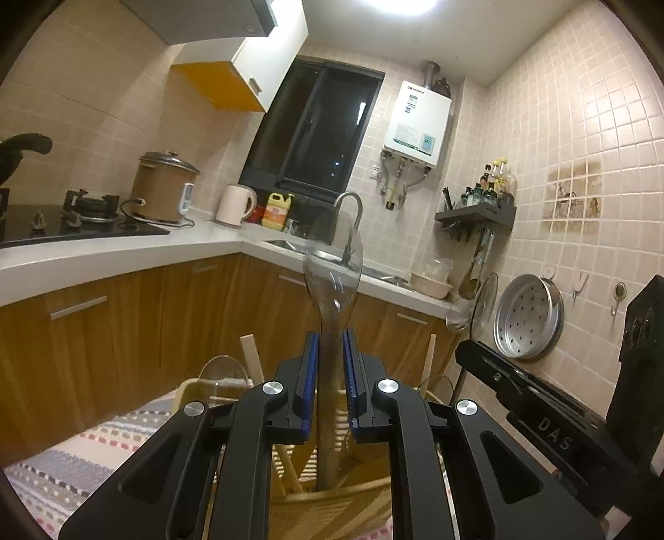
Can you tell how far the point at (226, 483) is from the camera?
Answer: 4.0 centimeters
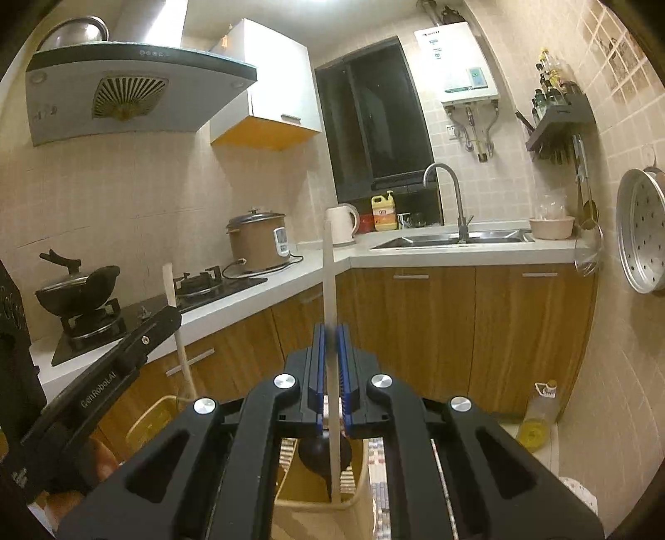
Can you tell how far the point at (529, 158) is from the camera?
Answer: 88.3 centimeters
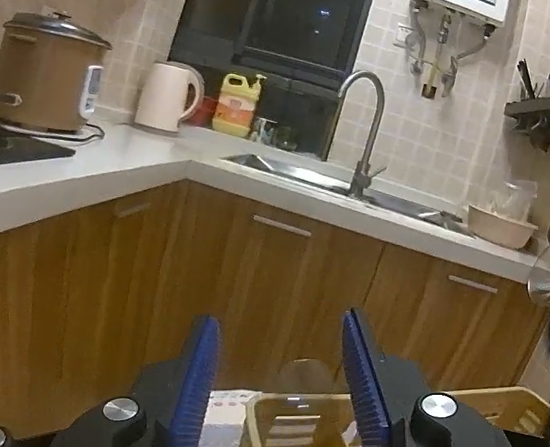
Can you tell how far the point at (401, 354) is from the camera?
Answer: 109.9 centimeters
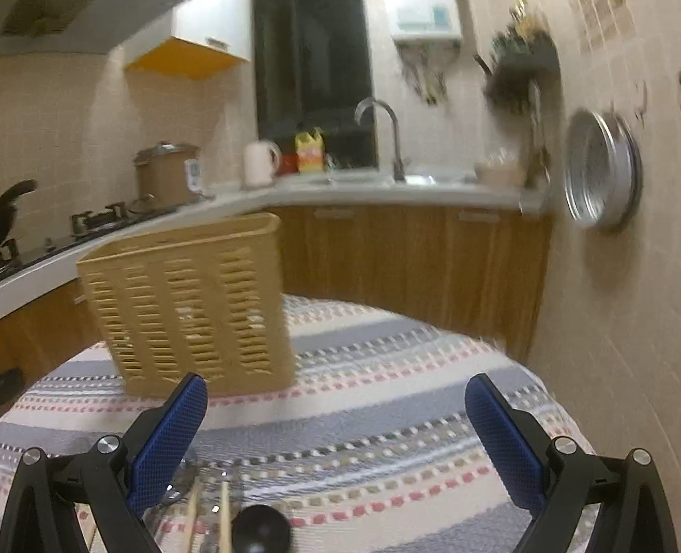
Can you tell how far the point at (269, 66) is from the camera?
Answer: 160.2 centimeters
